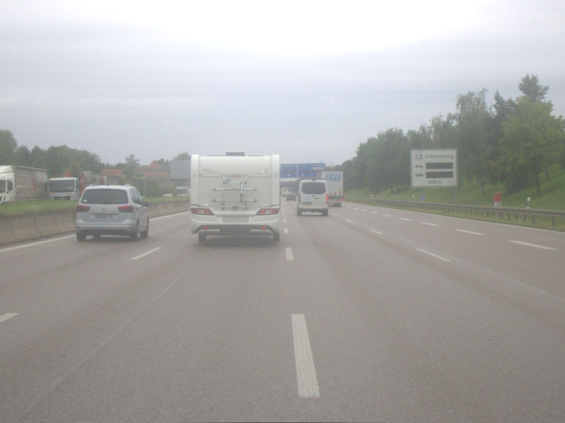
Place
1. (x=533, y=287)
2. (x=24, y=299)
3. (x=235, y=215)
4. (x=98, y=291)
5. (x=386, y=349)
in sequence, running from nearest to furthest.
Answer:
(x=386, y=349)
(x=24, y=299)
(x=98, y=291)
(x=533, y=287)
(x=235, y=215)

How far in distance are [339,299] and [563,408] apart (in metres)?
8.52

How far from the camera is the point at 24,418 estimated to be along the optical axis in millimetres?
8077

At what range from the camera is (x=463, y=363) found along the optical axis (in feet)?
34.8

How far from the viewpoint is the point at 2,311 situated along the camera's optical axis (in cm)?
1505

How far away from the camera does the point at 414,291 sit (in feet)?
61.0

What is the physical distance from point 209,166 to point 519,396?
23149 mm

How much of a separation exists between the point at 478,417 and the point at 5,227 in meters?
26.1

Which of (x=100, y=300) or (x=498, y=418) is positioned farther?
(x=100, y=300)

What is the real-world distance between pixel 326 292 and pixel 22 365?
816 centimetres

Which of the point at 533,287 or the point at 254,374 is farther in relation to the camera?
the point at 533,287

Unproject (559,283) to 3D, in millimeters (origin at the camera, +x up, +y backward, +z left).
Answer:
(-1198, -20121, -4593)

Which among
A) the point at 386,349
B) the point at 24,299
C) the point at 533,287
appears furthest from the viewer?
the point at 533,287

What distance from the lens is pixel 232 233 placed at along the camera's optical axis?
34893 mm

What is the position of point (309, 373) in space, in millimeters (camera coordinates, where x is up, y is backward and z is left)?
(-1351, -10118, -230)

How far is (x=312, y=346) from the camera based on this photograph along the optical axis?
1179cm

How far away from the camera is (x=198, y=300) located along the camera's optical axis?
16689 millimetres

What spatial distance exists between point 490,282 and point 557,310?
15.3 ft

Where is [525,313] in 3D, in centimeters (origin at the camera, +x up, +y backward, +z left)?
(-128, -1525, -305)

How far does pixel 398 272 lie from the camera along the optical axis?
73.6ft

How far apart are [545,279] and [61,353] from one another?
1199cm

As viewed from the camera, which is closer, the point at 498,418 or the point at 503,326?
the point at 498,418

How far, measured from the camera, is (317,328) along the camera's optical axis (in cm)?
1366
